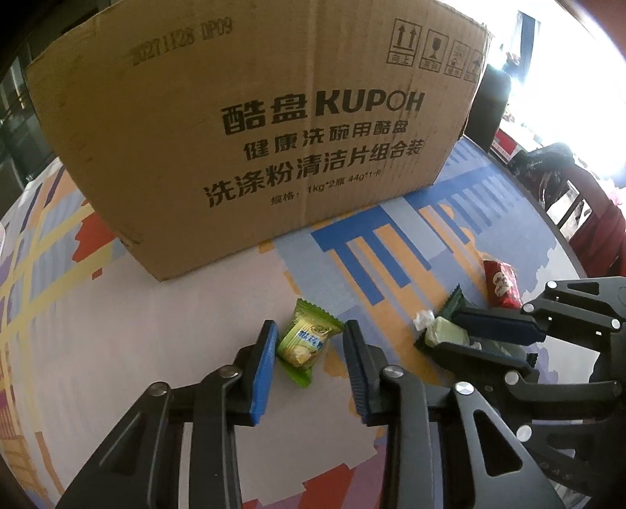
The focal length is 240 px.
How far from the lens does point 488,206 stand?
0.187m

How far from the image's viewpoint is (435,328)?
116 mm

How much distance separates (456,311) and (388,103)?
118mm

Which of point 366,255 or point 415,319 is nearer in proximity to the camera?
point 415,319

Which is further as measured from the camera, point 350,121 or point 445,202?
point 445,202

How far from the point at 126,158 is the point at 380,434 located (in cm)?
17.0

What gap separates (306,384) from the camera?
0.110 metres

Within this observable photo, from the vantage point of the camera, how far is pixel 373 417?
0.206 feet

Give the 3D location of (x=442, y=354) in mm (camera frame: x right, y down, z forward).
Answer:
(67, 45, 103)

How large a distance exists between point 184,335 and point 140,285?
5.3cm

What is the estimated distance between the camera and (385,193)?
0.163 meters

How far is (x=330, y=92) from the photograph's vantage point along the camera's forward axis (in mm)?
78

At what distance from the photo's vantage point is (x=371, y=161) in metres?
0.126

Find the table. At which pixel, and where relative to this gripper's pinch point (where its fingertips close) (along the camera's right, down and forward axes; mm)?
(117,352), offset (-126, 22, -18)

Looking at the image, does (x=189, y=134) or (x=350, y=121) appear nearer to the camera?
(x=189, y=134)

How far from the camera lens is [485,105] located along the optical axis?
1.261 ft

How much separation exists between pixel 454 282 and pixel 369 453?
12.2 cm

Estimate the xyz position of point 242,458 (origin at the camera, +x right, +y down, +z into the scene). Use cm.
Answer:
(-3.5, 10.0, 9.2)
